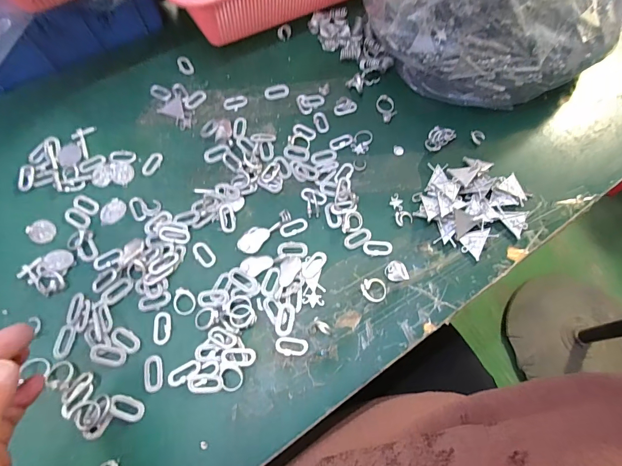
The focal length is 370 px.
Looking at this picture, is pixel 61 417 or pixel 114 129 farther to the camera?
pixel 114 129

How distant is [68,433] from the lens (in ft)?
0.953

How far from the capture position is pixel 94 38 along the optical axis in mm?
441

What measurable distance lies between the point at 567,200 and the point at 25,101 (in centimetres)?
59.2

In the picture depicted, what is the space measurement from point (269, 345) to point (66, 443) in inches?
6.27

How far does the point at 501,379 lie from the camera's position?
0.956 m

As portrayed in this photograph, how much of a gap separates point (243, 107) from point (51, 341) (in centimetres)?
28.3

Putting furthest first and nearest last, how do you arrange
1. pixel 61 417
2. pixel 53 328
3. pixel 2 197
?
pixel 2 197 → pixel 53 328 → pixel 61 417

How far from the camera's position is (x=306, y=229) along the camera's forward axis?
1.147 ft

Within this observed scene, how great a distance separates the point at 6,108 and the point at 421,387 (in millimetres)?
575

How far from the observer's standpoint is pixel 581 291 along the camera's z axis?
38.63 inches

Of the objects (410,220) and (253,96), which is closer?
(410,220)

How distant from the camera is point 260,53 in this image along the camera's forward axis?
0.446 metres

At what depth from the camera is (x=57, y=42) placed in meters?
0.427

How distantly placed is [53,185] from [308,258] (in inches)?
10.28

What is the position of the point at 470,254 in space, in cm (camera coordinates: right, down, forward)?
(14.8, 2.0, 32.8)

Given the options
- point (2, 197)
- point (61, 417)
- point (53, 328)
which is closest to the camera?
point (61, 417)

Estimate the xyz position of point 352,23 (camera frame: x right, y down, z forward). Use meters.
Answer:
(0.052, -0.254, 0.444)

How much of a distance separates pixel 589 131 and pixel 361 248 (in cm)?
28.5

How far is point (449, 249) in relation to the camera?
1.091 ft

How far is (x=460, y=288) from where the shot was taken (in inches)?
12.56

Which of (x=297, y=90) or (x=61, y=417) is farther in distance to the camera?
(x=297, y=90)

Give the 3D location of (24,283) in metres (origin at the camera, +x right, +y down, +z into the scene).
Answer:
(-0.247, 0.044, 0.344)
